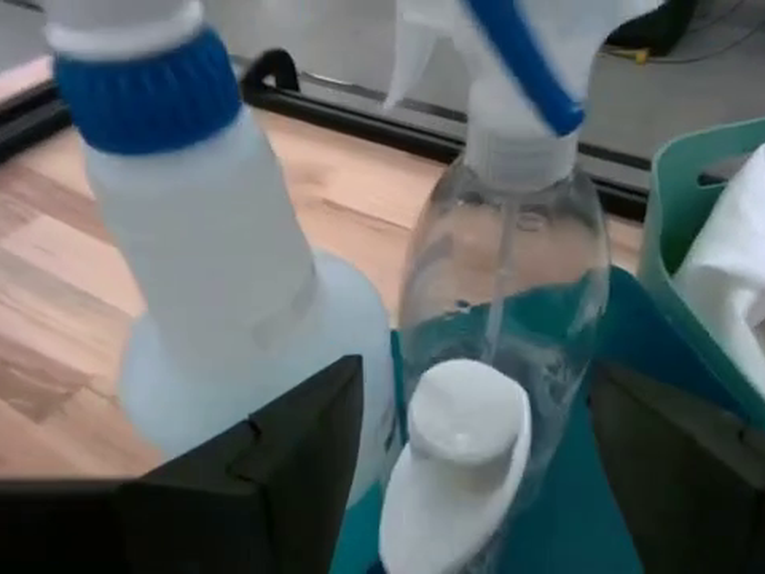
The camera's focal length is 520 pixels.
Move the jaws to point at the small white bottle @ (x=461, y=439): how far each way?
=> left 0.4 cm, down 1.5 cm
What depth does the camera see the small white bottle @ (x=461, y=439) at?
=> 11.4 cm
